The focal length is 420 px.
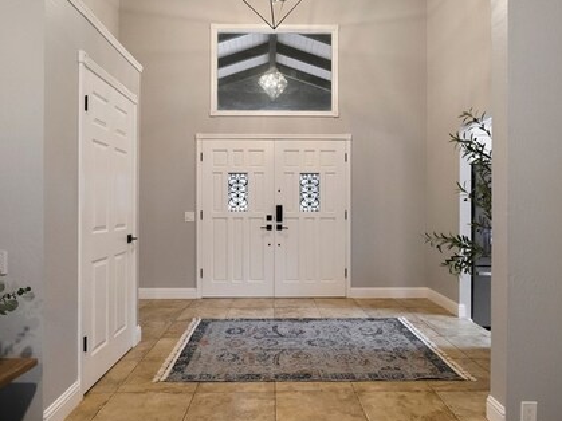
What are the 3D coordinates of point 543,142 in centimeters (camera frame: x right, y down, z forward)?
(132, -34, 215)

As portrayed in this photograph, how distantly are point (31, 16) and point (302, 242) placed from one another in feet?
13.3

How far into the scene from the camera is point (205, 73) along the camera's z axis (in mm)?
5507

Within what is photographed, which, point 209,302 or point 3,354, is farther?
point 209,302

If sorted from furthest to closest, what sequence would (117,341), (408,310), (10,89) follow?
(408,310)
(117,341)
(10,89)

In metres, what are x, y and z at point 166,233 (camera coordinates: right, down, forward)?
(-1.49, 0.31, 5.52)

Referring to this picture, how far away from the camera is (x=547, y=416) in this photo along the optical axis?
2155mm

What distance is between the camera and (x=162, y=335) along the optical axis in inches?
152

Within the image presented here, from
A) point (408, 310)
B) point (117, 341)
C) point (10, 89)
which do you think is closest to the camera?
point (10, 89)

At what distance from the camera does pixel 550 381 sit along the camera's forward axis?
2.15 metres

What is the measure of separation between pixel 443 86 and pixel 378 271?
241 cm

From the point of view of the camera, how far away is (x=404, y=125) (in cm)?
554

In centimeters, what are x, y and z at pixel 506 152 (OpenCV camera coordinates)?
(114, -30, 216)

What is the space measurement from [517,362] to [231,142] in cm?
417

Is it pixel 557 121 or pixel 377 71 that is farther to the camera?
pixel 377 71

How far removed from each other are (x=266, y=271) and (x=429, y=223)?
218cm

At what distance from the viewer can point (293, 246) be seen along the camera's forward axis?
5574 millimetres

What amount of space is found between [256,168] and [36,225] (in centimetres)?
361

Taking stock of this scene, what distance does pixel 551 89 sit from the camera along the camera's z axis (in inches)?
84.7

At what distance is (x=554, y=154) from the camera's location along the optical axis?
2149mm

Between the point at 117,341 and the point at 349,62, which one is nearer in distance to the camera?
the point at 117,341

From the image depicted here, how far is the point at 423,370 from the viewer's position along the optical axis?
3008mm

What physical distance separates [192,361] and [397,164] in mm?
3652
